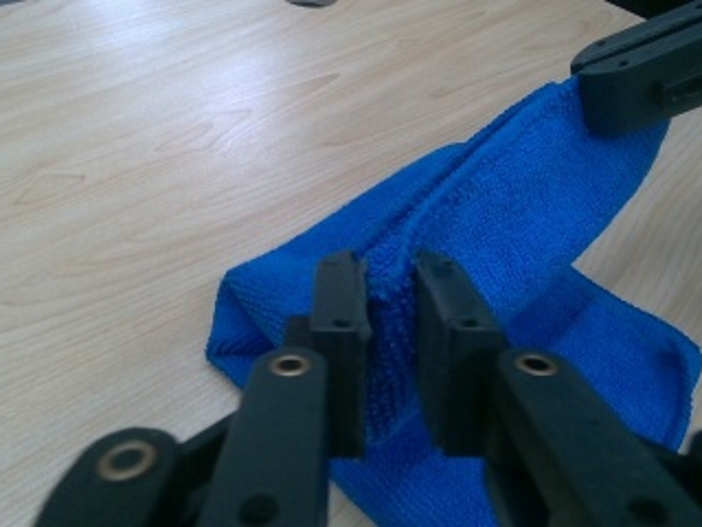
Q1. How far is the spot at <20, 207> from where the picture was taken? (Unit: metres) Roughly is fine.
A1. About 0.21 metres from the camera.

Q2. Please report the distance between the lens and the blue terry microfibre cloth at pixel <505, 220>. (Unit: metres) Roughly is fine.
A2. Maybe 0.12 metres.

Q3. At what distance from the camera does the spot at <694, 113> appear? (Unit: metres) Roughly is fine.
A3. About 0.35 metres.

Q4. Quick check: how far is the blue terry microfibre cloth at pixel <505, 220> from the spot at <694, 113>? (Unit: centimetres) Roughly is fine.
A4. Best guess: 32 centimetres.

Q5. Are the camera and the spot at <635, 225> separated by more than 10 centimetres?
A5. Yep.

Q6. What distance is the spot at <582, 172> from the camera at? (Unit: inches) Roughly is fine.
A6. 6 inches or so.

